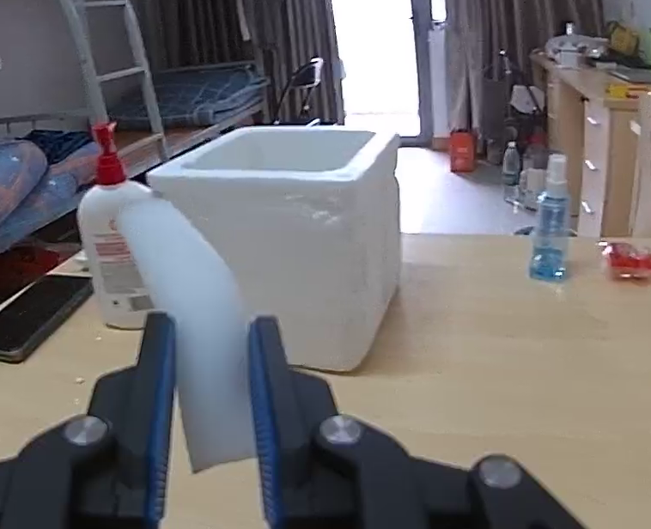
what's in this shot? A gripper holds a curved white piece over a wooden table in a room with bunk beds, with a white foam box and a few other items on the table.
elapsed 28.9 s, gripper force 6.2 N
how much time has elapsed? 28.9 s have elapsed.
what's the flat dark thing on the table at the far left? a black phone
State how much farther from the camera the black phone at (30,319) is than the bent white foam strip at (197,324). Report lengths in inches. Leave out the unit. 13.8
